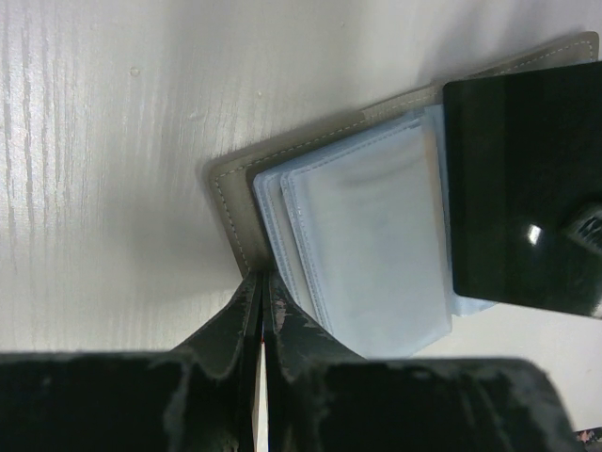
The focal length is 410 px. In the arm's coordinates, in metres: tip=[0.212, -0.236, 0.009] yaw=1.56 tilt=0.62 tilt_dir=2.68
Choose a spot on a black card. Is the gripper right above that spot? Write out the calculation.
Black card: at (549, 126)
Where the gripper would land: (259, 274)
Error right in the picture ~ 0.086 m
Error up in the picture ~ 0.054 m
Picture right, in the arm's axes = (cos(yaw), sin(yaw)) = (cos(1.56), sin(1.56)) = (0.011, 1.000)
Picture up, in the arm's axes = (-sin(yaw), cos(yaw)) = (-1.000, 0.011)
Move = error right * picture right + error up * picture up = 0.086 * (0.011, 1.000) + 0.054 * (-1.000, 0.011) = (-0.053, 0.087) m
Target = tip + move = (0.212, -0.236) + (-0.053, 0.087) = (0.159, -0.149) m
Length of the move = sqrt((-0.053)**2 + 0.087**2) = 0.102 m
Lined up (within 0.02 m)? 0.102 >= 0.02, so no
